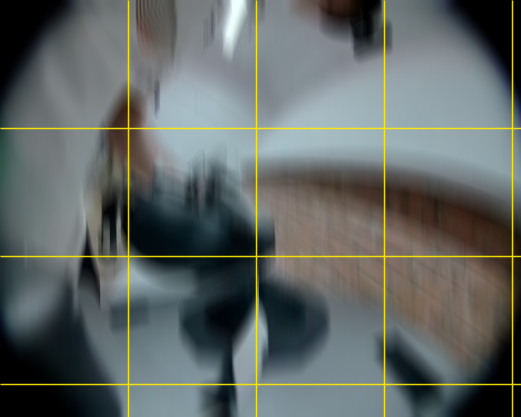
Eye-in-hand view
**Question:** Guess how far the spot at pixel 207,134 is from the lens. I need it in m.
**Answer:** 2.07 m

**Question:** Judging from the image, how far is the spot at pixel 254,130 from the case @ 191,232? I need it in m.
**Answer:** 2.83 m

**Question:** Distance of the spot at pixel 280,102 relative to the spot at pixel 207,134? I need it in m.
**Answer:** 1.69 m

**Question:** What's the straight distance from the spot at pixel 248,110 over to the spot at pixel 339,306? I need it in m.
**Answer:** 3.04 m

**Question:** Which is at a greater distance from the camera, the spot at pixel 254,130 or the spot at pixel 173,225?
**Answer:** the spot at pixel 254,130

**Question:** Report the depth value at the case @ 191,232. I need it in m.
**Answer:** 0.07 m

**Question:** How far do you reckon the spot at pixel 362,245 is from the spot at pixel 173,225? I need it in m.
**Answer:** 0.51 m

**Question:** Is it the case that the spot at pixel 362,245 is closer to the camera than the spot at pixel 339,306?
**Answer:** no

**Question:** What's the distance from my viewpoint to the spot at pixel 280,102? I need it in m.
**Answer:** 2.13 m

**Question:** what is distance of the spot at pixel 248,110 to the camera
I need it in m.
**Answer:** 2.17 m

